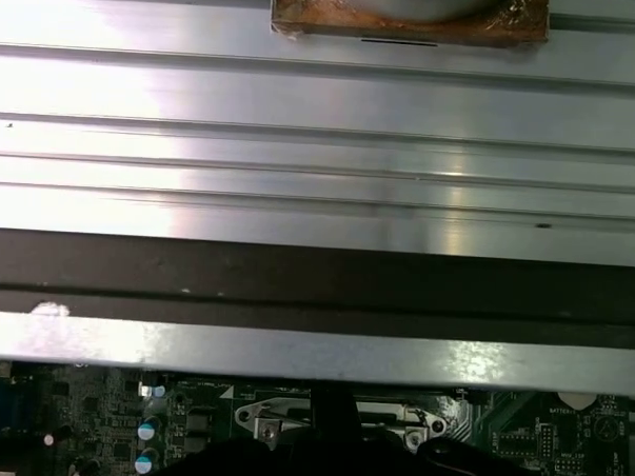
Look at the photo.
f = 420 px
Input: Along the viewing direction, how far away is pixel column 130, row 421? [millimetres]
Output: 197 mm
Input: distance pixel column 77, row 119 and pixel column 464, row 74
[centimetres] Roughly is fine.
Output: 23 cm
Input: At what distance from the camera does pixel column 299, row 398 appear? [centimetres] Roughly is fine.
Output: 20 cm
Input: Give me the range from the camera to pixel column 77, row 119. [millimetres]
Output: 237 mm
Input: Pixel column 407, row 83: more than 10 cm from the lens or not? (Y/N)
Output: Y
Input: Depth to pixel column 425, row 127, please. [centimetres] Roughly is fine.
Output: 24 cm
